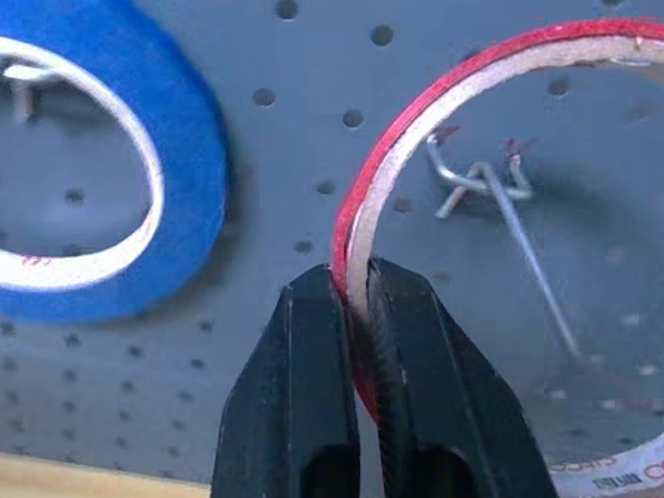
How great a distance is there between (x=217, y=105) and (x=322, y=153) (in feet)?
0.106

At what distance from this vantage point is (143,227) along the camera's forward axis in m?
0.175

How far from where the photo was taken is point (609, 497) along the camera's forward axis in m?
0.095

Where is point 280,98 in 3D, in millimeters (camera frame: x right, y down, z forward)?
(-14, -40, 154)

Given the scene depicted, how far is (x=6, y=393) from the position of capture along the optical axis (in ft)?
0.805

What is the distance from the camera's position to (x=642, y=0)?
0.142 m

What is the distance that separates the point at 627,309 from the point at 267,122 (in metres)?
0.132

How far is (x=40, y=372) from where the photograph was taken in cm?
23.5

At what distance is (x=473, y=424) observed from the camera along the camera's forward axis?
0.220ft

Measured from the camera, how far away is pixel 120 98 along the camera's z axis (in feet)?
0.474

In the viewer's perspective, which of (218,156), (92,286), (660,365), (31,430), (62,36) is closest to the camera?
(62,36)

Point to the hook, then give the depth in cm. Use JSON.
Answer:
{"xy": [509, 211], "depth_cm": 16.8}

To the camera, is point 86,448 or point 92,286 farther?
point 86,448

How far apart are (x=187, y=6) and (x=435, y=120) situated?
8.3 centimetres

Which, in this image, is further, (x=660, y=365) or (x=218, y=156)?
(x=660, y=365)

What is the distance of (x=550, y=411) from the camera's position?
23.1 centimetres

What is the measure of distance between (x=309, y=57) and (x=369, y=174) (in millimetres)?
71

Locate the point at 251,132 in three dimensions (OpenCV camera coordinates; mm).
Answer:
(-22, -32, 160)
